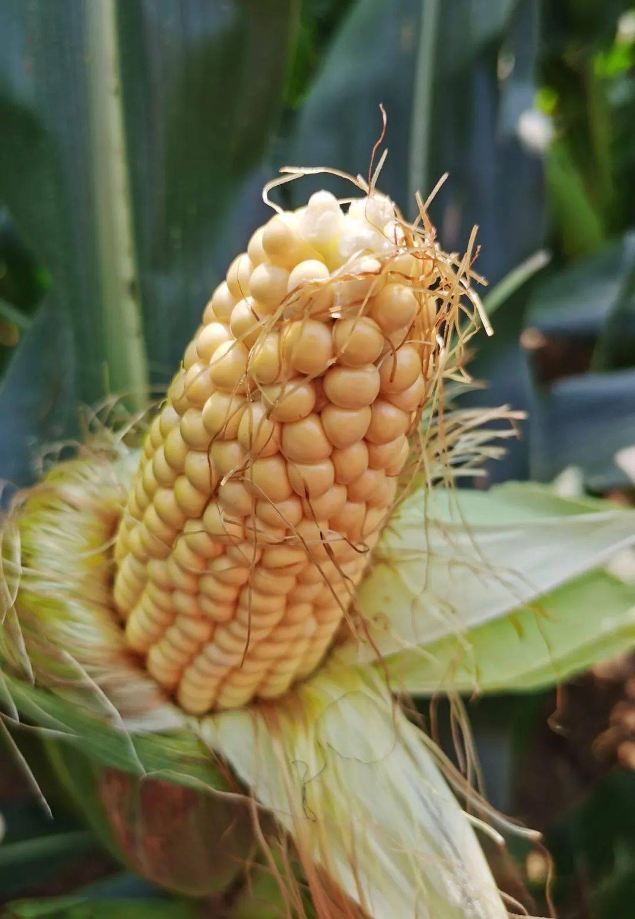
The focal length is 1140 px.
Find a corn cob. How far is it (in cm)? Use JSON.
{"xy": [276, 452], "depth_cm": 25.8}
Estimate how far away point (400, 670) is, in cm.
31.6
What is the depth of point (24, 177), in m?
0.340
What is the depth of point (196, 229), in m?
0.358
